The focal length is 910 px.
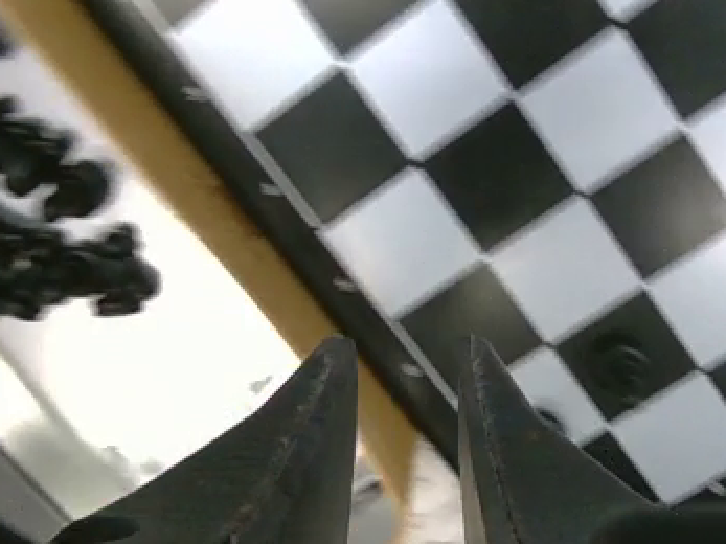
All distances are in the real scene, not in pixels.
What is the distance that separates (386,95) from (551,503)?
0.169 meters

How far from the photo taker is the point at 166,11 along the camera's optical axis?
235mm

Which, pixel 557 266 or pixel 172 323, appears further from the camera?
pixel 172 323

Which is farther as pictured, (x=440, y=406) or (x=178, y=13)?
(x=440, y=406)

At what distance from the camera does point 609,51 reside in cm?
22.4

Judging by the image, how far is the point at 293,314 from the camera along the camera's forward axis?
0.779ft

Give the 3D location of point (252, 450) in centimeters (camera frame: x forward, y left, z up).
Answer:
(9.8, 1.1, -1.9)

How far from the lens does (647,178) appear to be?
0.234 metres

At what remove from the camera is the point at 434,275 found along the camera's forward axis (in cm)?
25.0

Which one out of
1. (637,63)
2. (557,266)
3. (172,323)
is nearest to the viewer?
(637,63)

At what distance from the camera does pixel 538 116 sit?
232 millimetres

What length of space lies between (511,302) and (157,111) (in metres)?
0.107

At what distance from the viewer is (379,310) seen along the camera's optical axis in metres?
0.256

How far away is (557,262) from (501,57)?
5.8 centimetres

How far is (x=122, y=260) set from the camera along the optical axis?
10.66 inches

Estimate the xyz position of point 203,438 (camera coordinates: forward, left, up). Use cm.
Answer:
(29.2, 4.9, -5.2)

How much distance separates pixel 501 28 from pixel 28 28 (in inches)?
4.37

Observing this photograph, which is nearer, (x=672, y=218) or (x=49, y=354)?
(x=672, y=218)

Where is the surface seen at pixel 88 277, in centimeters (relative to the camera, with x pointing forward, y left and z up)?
(27.1, 7.8, -0.1)

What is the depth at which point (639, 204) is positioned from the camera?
23.7 centimetres

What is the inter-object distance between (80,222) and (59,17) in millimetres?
68

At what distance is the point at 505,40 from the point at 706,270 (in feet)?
0.274

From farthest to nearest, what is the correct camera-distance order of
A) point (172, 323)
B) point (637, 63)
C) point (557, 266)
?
point (172, 323), point (557, 266), point (637, 63)
